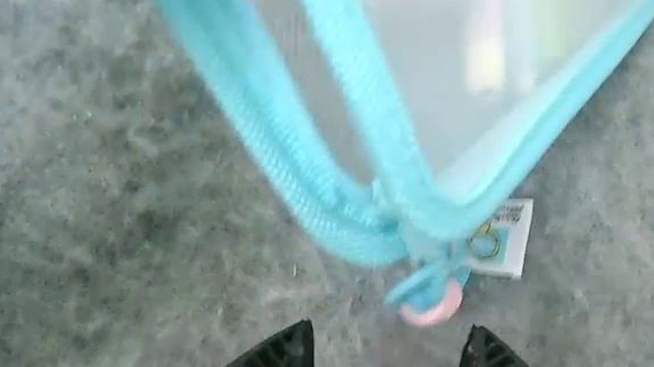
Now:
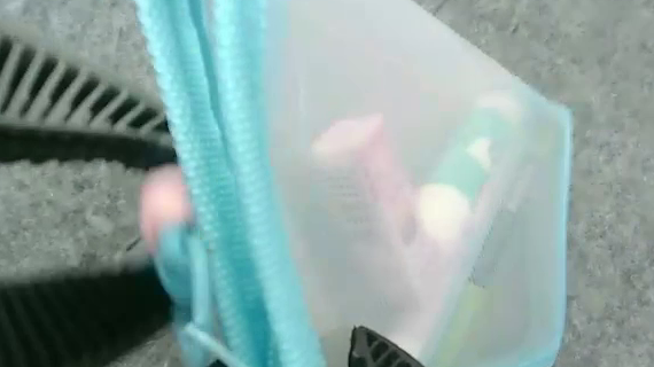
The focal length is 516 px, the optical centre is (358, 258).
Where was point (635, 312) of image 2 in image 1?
out of view
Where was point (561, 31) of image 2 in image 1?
out of view
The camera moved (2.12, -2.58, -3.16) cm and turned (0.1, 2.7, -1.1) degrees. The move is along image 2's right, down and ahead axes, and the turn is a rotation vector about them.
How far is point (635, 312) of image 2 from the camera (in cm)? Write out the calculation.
Match in image 1: out of view, so can't triangulate
Depth by eye ≈ 26.4 cm
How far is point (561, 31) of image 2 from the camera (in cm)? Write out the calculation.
Match in image 1: out of view, so can't triangulate
Depth by eye ≈ 27.4 cm
